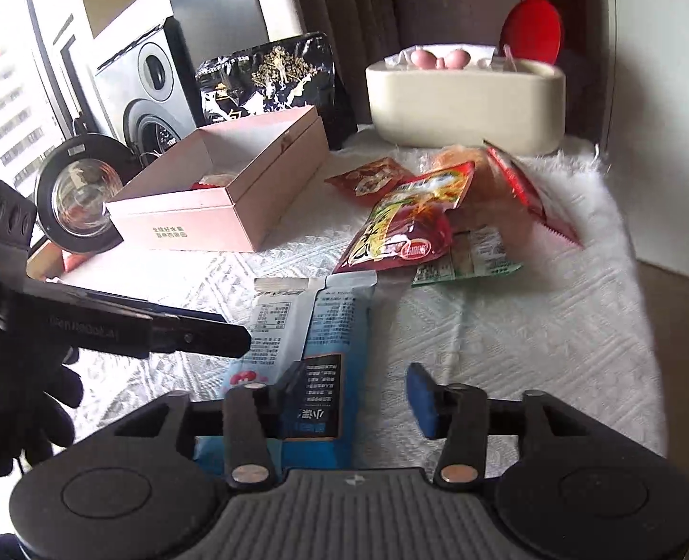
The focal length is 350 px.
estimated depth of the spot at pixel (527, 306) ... 8 inches.
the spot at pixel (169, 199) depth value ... 12 inches.
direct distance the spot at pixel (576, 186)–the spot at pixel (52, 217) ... 61 inches.
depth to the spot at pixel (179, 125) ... 34 inches.
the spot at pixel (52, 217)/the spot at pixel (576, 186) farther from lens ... The spot at pixel (52, 217).
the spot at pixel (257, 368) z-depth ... 8 inches.
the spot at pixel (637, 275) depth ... 8 inches.
